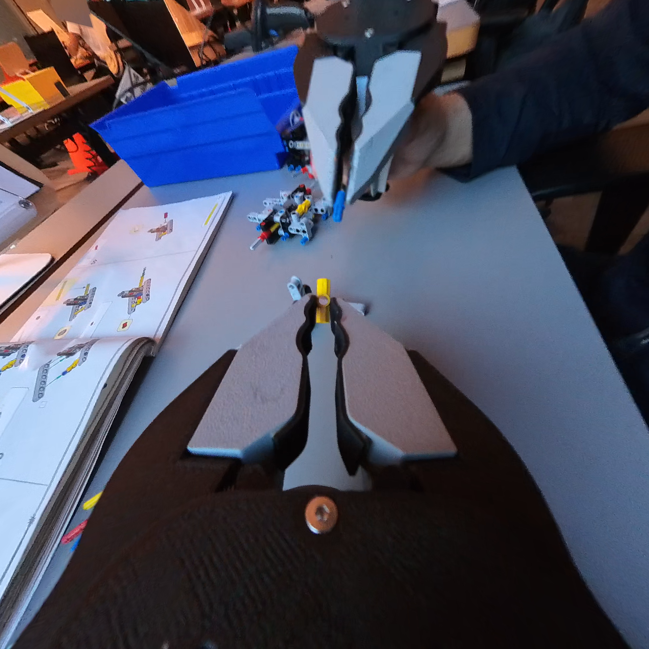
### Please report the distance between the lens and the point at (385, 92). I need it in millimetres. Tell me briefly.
Along the camera's viewing axis, the point at (385, 92) is 147 mm out.

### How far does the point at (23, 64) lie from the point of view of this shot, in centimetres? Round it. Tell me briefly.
Along the camera's viewing axis, the point at (23, 64) is 304 cm out.

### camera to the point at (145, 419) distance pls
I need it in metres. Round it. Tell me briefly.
The point at (145, 419) appears at a camera distance of 0.20 m.

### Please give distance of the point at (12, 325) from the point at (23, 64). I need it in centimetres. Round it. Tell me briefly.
Going straight from the point at (12, 325) to the point at (23, 64) covers 498 cm.

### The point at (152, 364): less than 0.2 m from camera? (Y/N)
N

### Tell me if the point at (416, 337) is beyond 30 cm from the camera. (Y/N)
N

